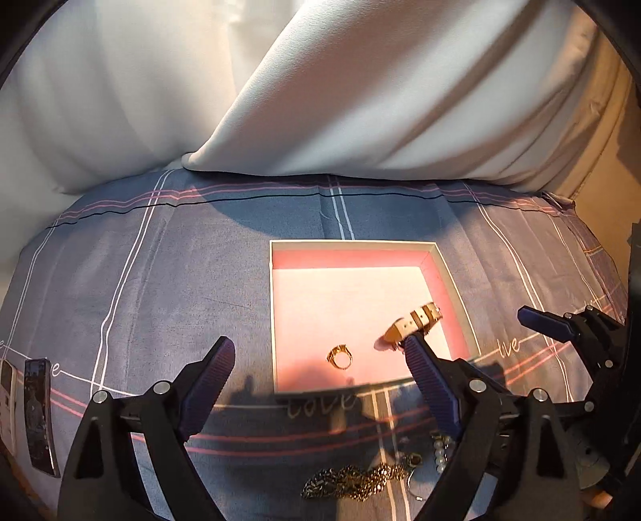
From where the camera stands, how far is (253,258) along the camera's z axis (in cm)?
29.3

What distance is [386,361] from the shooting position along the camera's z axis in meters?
0.237

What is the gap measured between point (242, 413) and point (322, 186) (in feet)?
1.125

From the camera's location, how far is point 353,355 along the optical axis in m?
0.238

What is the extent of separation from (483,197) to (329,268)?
41.1 centimetres

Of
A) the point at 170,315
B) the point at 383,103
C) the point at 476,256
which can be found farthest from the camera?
the point at 476,256

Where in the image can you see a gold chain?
(356, 479)

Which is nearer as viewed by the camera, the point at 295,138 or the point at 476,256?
the point at 295,138

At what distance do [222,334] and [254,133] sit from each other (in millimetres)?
212

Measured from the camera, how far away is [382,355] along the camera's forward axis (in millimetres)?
240

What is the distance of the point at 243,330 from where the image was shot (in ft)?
0.777

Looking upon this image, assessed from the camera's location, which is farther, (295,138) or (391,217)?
(391,217)

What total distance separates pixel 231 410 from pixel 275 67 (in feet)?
0.941

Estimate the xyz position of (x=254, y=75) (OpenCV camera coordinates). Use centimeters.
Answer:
(-5.2, -15.5, 14.6)

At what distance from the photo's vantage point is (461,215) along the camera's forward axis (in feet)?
1.294

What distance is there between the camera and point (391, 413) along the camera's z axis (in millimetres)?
205

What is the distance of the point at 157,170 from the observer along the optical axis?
1.286ft

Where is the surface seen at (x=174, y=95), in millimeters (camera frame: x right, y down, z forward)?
(-202, -243, 232)
